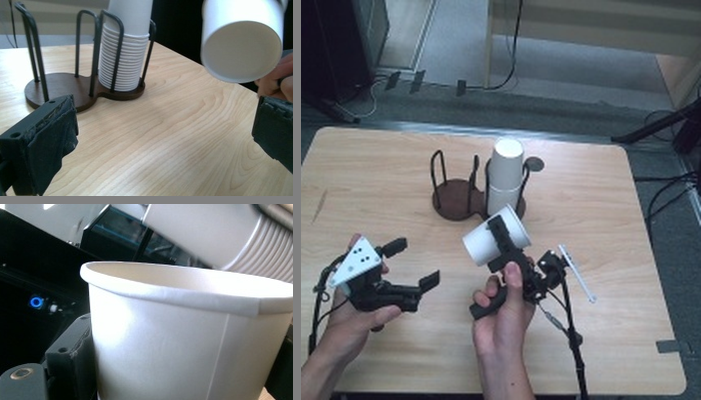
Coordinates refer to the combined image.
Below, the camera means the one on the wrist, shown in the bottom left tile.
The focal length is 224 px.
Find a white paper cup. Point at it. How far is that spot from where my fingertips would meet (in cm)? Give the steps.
Where the fingertips would meet: pixel (175, 326), depth ≈ 11.2 cm
White paper cup: pixel (182, 355), depth ≈ 5.7 cm
Ahead = object depth - fingertip depth = 5.7 - 11.2 = -5.5 cm
Right of the fingertips ≈ -0.3 cm
Down from the fingertips ≈ 0.4 cm
Straight-line distance = √(ahead² + right² + down²) = √((-5.5)² + (-0.3)² + 0.4²) = 5.5 cm
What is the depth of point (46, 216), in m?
3.461
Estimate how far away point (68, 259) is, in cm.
131.0
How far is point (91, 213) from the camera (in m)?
4.166
